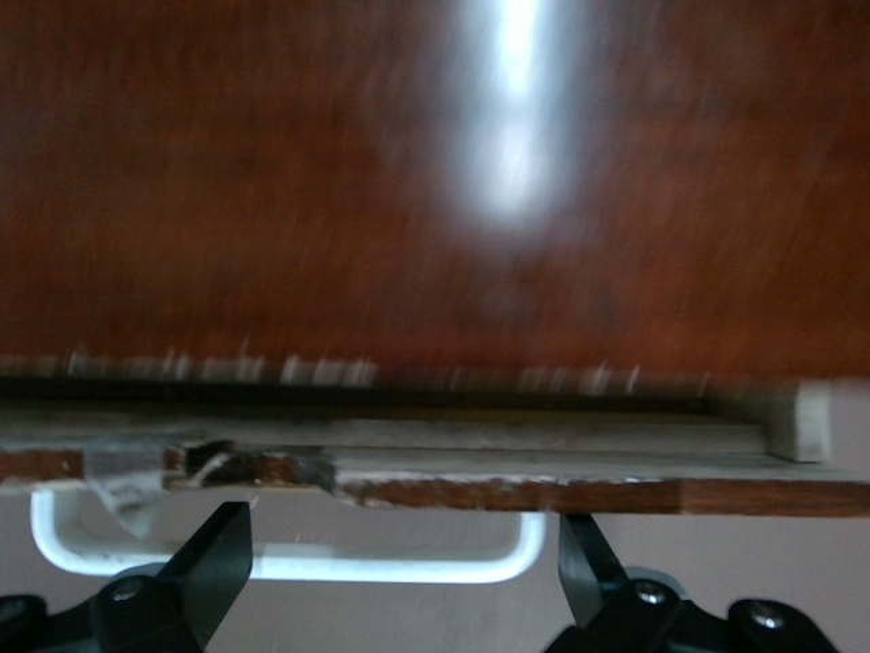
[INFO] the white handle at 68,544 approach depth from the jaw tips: 0.05 m.
